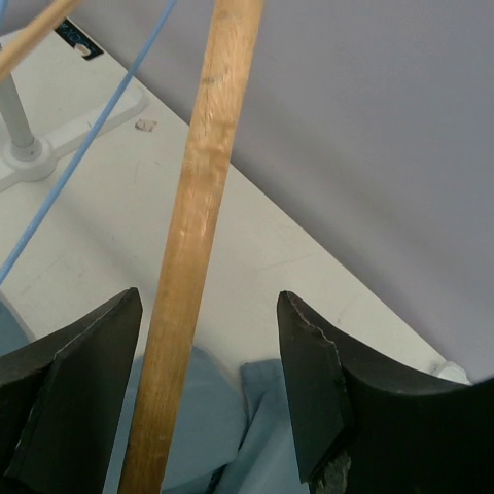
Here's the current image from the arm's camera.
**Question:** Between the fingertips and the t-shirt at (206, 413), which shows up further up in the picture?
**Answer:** the fingertips

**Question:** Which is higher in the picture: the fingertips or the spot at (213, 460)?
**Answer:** the fingertips

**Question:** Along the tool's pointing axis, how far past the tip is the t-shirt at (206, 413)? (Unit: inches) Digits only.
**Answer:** 1.7

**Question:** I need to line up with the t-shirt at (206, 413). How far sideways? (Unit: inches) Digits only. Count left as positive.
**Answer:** 0.5

